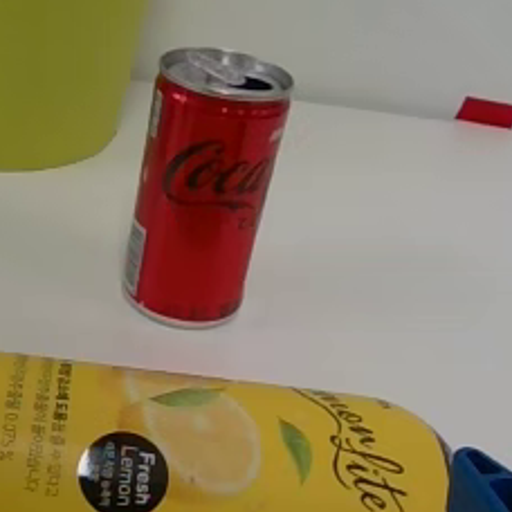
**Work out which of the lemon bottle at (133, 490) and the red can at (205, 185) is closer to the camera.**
The lemon bottle is nearer.

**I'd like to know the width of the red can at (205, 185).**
About 0.050 metres, judging by the image.

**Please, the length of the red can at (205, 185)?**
I'd guess 0.111 metres.

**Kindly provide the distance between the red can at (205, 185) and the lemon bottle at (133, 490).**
Roughly 0.145 metres in a straight line.

